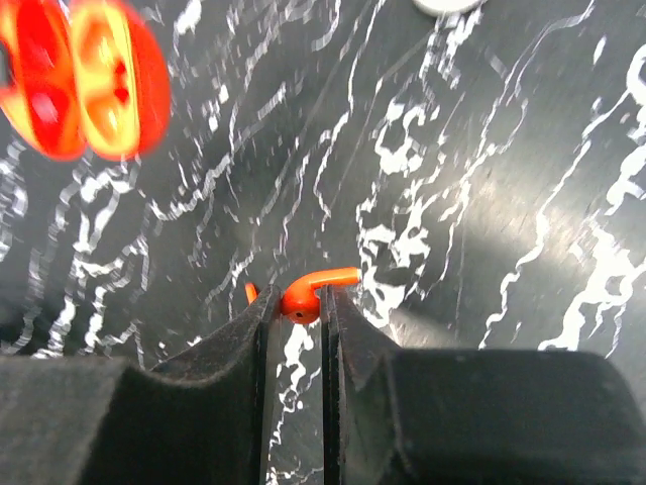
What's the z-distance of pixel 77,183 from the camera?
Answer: 335 mm
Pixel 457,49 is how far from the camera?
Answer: 228 mm
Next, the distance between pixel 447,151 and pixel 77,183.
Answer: 301 mm
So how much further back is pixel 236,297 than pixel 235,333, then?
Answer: 189 mm
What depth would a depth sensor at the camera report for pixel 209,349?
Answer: 83 mm
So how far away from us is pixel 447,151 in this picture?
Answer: 231 mm
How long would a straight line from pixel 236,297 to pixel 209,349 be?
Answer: 203 mm
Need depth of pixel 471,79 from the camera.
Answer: 226 mm
